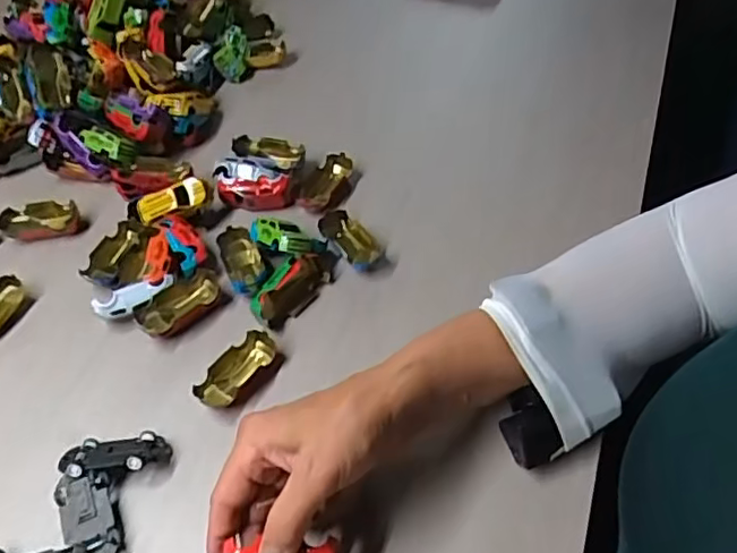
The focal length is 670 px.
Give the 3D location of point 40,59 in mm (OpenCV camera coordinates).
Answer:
(-309, -204, 635)

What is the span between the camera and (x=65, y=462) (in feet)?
1.43

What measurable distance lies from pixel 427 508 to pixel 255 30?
0.51 metres

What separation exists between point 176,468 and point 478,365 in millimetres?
213

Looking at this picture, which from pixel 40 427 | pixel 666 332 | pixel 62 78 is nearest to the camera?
pixel 666 332

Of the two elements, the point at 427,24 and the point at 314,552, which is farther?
the point at 427,24

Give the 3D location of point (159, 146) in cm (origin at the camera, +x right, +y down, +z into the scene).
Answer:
(-19.5, -12.1, 62.5)

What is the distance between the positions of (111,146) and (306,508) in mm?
394

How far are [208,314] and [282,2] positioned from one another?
41.9 cm

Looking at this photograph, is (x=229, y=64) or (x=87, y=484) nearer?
(x=87, y=484)

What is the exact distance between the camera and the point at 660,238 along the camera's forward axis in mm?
417

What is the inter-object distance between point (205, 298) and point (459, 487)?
0.25 metres

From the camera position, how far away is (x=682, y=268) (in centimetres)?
41.0

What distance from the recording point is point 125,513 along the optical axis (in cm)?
43.1

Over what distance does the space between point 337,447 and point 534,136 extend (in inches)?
15.28

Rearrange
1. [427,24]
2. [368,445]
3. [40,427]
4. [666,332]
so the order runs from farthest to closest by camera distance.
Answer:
[427,24] > [40,427] > [666,332] > [368,445]

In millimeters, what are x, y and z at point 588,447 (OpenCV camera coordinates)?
(134, 104, 402)

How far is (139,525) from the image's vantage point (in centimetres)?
42.4

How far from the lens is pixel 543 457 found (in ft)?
1.32

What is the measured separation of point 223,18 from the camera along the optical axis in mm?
695

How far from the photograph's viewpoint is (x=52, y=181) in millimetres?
633

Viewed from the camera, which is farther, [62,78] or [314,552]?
[62,78]

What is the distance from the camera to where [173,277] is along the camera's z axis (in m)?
0.52
